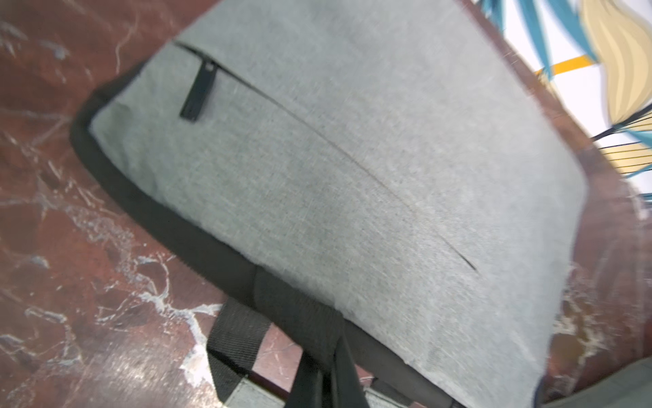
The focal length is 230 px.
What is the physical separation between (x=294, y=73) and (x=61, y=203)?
16.1 cm

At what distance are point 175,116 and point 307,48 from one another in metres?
0.09

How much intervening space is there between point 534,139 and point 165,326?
414 mm

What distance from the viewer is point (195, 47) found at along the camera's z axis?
151mm

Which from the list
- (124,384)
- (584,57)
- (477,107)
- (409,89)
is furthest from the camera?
(584,57)

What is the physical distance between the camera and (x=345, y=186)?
0.474ft

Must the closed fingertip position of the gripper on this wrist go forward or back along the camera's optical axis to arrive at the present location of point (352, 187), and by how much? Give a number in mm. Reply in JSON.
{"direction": "forward", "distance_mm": 50}

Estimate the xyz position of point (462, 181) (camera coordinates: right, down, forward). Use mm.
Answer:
(114, -17, 190)

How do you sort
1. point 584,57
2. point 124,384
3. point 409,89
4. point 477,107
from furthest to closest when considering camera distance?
point 584,57
point 477,107
point 409,89
point 124,384

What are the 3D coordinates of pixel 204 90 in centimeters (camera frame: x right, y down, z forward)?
(-7.5, -6.5, 14.1)

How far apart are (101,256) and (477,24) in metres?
0.43

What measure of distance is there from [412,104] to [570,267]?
321 mm

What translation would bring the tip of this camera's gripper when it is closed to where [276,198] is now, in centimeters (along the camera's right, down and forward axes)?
(-2.9, -5.3, 4.2)

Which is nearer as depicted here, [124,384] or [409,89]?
[124,384]

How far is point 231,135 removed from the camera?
134 millimetres

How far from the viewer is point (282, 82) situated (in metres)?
0.14

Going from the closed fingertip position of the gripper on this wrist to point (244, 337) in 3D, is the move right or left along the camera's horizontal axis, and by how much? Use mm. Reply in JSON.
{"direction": "left", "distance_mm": 58}

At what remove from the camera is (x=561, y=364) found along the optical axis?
0.915ft

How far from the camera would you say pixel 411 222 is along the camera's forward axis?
6.19 inches

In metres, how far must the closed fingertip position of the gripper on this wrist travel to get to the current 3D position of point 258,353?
0.10

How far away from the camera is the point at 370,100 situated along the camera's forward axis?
0.546 ft

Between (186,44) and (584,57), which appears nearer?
(186,44)

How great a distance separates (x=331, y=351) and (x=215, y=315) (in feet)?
0.39

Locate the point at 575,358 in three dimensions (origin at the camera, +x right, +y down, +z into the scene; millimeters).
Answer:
(319, 184, 289)

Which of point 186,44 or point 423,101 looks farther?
point 423,101

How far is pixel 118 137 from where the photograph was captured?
0.435ft

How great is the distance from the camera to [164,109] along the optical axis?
13.7 centimetres
